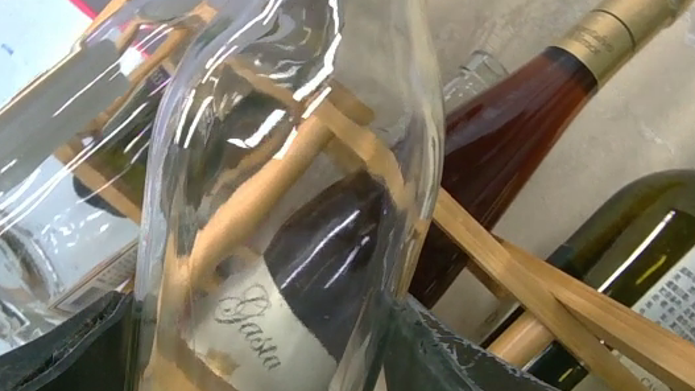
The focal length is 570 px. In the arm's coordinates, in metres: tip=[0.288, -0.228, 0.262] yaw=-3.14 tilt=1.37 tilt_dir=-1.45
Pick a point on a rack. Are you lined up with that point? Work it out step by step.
Rack: at (583, 317)
Spot straight below the gripper: (260, 303)
Error right in the image ≈ 0.071 m
Error up in the image ≈ 0.005 m (measured parallel to the ground, though from here the point appears below the landing spot)
Image right, in the arm's axes = (cos(yaw), sin(yaw)) = (cos(-3.14), sin(-3.14)) = (-1.000, -0.002)
Image up, in the arm's axes = (-sin(yaw), cos(yaw)) = (0.002, -1.000)
Move = error right × image right + error up × image up = 0.071 × (-1.000, -0.002) + 0.005 × (0.002, -1.000) = (-0.071, -0.005) m
Target = tip + move = (0.288, -0.228) + (-0.071, -0.005) = (0.217, -0.233) m
Distance to move = √((-0.071)² + (-0.005)²) = 0.071 m
Lined up (within 0.02 m)? 0.071 ≥ 0.02, so no
